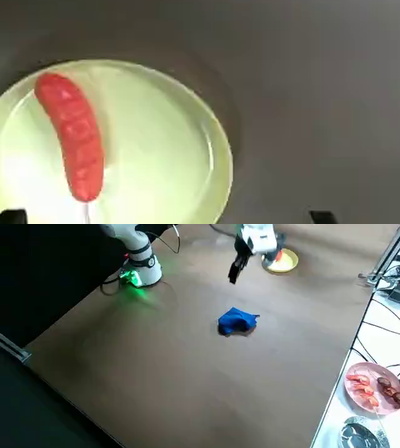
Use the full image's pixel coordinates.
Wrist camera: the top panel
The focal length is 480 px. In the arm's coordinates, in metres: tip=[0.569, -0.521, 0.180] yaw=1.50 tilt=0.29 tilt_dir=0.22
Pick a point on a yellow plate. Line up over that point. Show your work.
Yellow plate: pixel (164, 170)
Spot straight below the gripper: (164, 34)
Offset right in the picture: about -0.004 m
Offset up in the picture: about -0.111 m
Picture right, in the arm's axes = (cos(yaw), sin(yaw)) = (cos(1.50), sin(1.50)) = (0.071, 0.997)
Picture up, in the arm's axes = (-sin(yaw), cos(yaw)) = (-0.997, 0.071)
Move = offset right * picture right + offset up * picture up = -0.004 * (0.071, 0.997) + (-0.111) * (-0.997, 0.071) = (0.110, -0.012) m
New position = tip + move = (0.569, -0.521) + (0.110, -0.012) = (0.679, -0.533) m
Distance to move = sqrt(0.110^2 + (-0.012)^2) = 0.111 m
Lined up before moving (within 0.02 m)? 0.111 >= 0.02, so no
